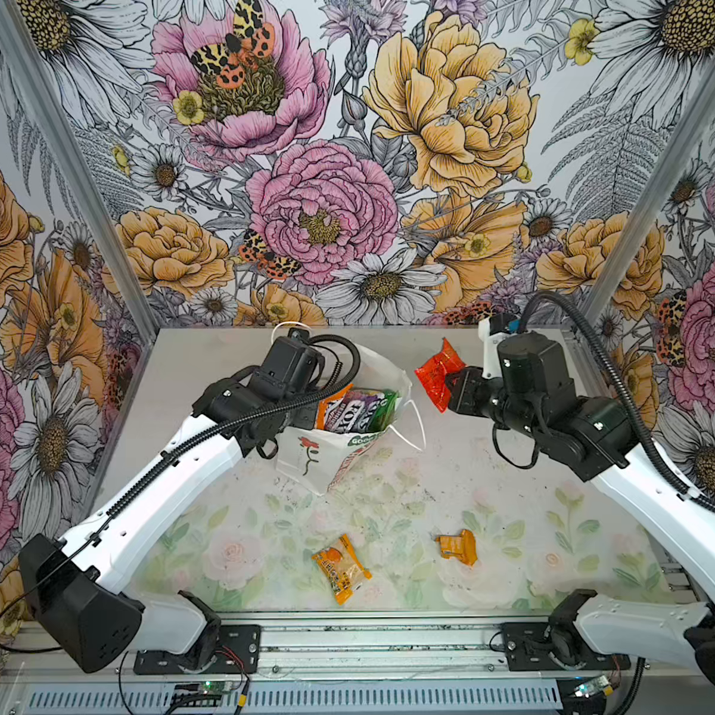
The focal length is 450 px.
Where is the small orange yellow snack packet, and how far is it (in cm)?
(344, 571), 81.6 cm
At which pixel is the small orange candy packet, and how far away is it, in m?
(462, 546), 0.854 m
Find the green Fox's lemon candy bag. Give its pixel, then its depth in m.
(383, 414), 0.834 m
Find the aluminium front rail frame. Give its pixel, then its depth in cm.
(295, 644), 77.1 cm
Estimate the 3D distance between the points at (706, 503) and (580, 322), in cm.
20.3
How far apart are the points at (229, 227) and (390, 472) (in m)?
0.65
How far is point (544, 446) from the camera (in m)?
0.51
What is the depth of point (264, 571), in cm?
83.4
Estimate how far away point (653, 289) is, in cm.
99.6
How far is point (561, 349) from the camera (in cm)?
49.7
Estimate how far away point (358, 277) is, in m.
1.14
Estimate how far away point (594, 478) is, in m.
0.48
